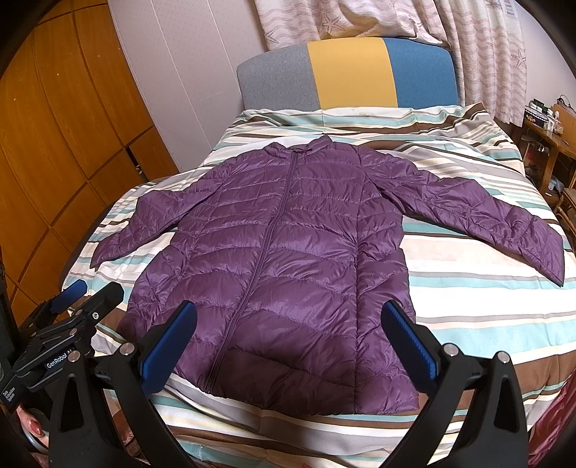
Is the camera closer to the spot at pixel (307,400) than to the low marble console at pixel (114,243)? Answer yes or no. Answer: Not visible.
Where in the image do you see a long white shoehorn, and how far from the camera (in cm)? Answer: Not found.
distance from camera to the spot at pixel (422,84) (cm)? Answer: 71.6 centimetres.
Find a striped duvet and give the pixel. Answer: (468,288)
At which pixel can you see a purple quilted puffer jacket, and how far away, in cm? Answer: (284,252), 32.6 centimetres
